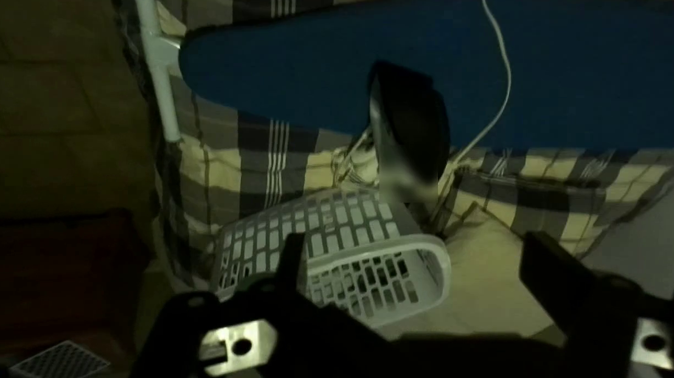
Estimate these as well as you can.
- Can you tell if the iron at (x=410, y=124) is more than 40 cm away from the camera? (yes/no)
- yes
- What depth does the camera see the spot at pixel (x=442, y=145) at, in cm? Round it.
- 61 cm
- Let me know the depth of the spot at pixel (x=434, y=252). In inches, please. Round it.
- 33 in
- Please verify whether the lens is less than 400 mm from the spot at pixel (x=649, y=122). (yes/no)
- no
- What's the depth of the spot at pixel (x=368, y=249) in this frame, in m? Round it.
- 0.80 m
